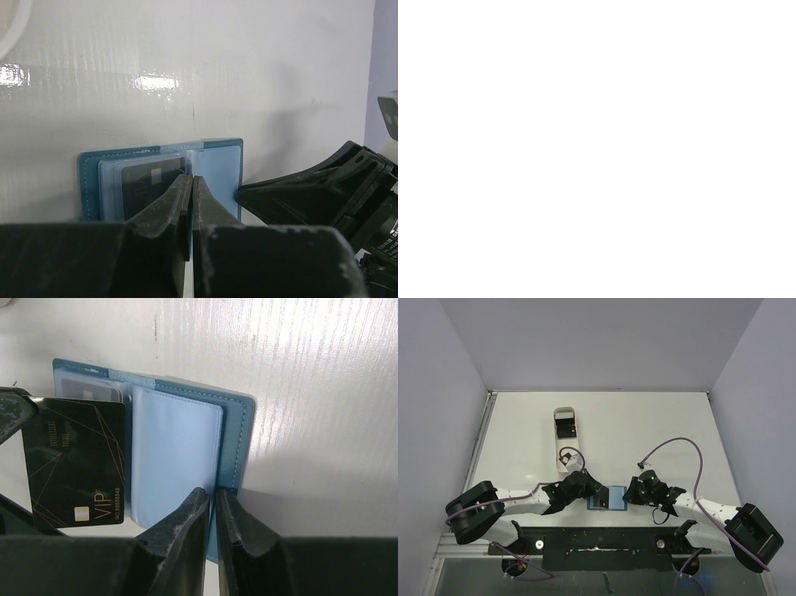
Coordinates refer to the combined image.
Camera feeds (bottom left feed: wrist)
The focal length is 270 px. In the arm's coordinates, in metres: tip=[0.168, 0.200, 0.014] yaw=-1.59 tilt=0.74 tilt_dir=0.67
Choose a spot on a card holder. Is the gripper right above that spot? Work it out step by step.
Card holder: at (179, 459)
Spot straight below the gripper: (217, 491)
Gap right in the image ≈ -0.026 m
Gap up in the image ≈ 0.014 m
Image right, in the arm's axes = (cos(yaw), sin(yaw)) = (cos(-1.59), sin(-1.59)) = (-0.019, -1.000)
Image up, in the arm's axes = (-sin(yaw), cos(yaw)) = (1.000, -0.019)
Move = gap right * image right + gap up * image up = -0.026 * (-0.019, -1.000) + 0.014 * (1.000, -0.019) = (0.014, 0.026) m
Goal = tip + move = (0.168, 0.200) + (0.014, 0.026) = (0.182, 0.226) m
Distance to move = sqrt(0.014^2 + 0.026^2) = 0.030 m
Lined up (within 0.02 m)? 0.030 >= 0.02, so no
